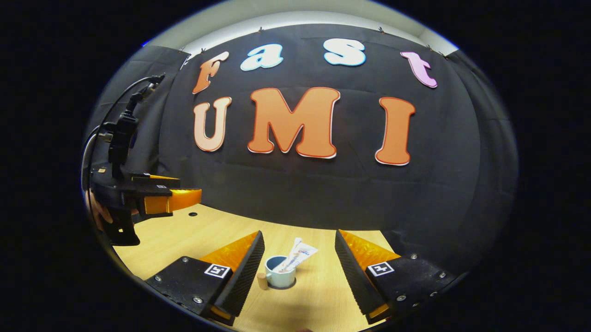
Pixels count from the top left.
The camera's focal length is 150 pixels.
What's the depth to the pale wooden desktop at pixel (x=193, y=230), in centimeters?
about 44.7 cm
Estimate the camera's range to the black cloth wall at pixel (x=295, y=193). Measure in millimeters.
about 558 mm
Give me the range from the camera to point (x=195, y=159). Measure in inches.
about 24.1 in
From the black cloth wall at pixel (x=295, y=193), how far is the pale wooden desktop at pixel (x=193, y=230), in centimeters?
about 47.0 cm
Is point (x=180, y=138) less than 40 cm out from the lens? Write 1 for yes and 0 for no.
0
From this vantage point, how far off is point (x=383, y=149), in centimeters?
about 44.8 cm
